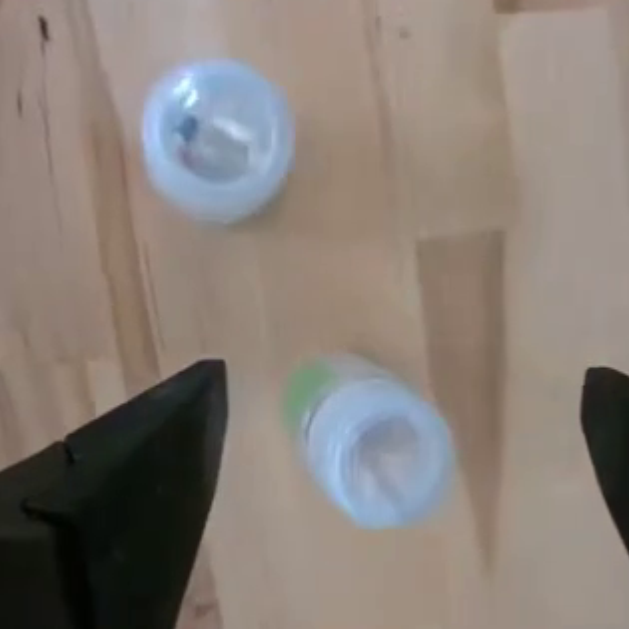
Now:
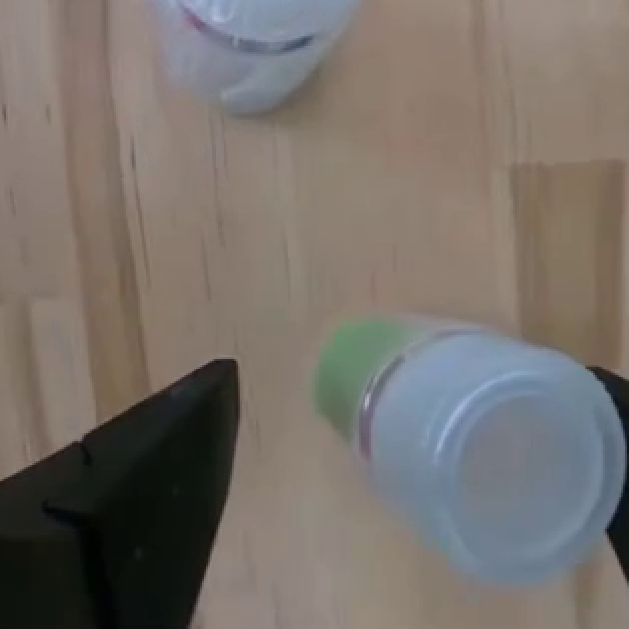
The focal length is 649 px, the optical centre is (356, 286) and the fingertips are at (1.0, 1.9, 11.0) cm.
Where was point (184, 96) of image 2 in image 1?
[182, 215]
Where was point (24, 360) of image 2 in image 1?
[84, 401]
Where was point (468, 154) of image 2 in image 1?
[384, 235]
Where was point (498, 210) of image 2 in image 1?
[408, 274]
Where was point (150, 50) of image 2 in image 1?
[156, 186]
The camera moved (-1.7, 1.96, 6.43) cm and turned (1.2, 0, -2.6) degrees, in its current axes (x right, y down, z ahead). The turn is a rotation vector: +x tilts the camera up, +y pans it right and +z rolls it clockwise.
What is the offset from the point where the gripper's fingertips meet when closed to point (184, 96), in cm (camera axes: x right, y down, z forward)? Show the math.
In image 1: (182, 215)
Lens distortion: small
Corrected for the turn = (182, 215) rotated by (-1.2, 0, 2.6) degrees = (185, 221)
Parallax in y = 221 - 96 = 125 px
Pixels from centre = 221 - 286 = -65 px
Depth = (focal length * move down - pixels from centre * move ahead) / parallax = (649 * 1.96 - (-65) * 6.43) / 125 = (1272.04 - (-417.95)) / 125 = 1689.99 / 125 = 13.5 cm
Right of the camera = (x - centre x) * depth / focal length = (184 - 356) * 13.5 / 649 = -3.6 cm
Down from the camera = (y - centre y) * depth / focal length = (96 - 286) * 13.5 / 649 = -4.0 cm
Offset = (right, down, depth) - fingertips = (-3.6, -4.0, 13.5) - (1.0, 1.9, 11.0) = (-4.6, -5.9, 2.5) cm
If I closed now, would that point be between the fingertips? no
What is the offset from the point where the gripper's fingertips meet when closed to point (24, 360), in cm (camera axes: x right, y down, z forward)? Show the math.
In image 1: (84, 401)
Lens distortion: small
Corrected for the turn = (84, 401) rotated by (-1.2, 0, 2.6) degrees = (78, 403)
Parallax in x = 78 - 24 = 54 px
Pixels from centre = 78 - 356 = -278 px
Depth = (focal length * move right - pixels from centre * move ahead) / parallax = (649 * (-1.7) - (-278) * 6.43) / 54 = (-1103.3 - (-1787.54)) / 54 = 684.24 / 54 = 12.7 cm
Right of the camera = (x - centre x) * depth / focal length = (24 - 356) * 12.7 / 649 = -6.5 cm
Down from the camera = (y - centre y) * depth / focal length = (360 - 286) * 12.7 / 649 = 1.4 cm
Offset = (right, down, depth) - fingertips = (-6.5, 1.4, 12.7) - (1.0, 1.9, 11.0) = (-7.5, -0.5, 1.7) cm
If I closed now, would that point be between the fingertips? no
